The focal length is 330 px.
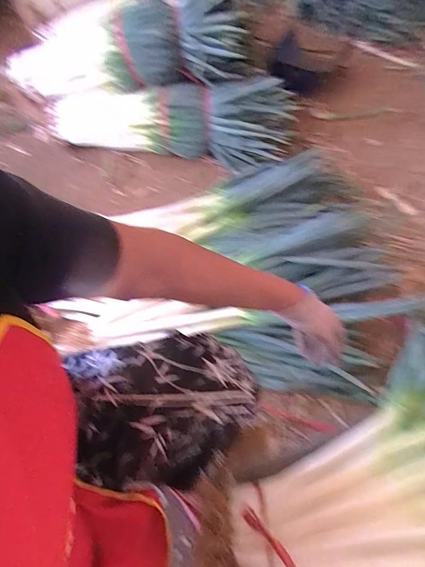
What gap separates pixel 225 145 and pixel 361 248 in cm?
63.5

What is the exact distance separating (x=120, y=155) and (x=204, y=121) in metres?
0.377

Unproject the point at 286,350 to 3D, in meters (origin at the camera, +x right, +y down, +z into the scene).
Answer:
(0.182, 0.165, 0.815)

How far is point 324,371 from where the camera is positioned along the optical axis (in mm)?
794

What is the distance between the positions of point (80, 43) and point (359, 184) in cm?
119.8

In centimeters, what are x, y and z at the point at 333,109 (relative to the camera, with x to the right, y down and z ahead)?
(61.5, -88.8, 168.0)

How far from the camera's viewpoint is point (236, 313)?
79.3 centimetres

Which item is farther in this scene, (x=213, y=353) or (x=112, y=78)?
(x=112, y=78)

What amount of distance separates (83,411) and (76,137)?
128.2 centimetres

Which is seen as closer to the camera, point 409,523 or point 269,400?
point 409,523

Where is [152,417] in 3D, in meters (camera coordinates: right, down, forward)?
(-0.058, 0.130, 0.319)

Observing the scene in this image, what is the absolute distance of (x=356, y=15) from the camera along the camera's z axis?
2204 mm

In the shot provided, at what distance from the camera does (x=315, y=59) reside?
2.019 metres

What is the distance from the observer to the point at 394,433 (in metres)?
0.577

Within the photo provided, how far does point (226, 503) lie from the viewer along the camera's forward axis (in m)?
0.531

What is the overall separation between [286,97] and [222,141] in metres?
0.264

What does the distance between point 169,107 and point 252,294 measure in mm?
1021

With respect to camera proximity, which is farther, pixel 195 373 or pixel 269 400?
pixel 269 400

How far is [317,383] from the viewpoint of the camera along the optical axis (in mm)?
788

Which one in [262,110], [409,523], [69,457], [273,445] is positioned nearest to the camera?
[69,457]

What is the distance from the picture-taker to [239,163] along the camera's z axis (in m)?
1.277

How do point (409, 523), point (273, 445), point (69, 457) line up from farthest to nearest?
point (273, 445) > point (409, 523) > point (69, 457)

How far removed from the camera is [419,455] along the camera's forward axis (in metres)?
0.532
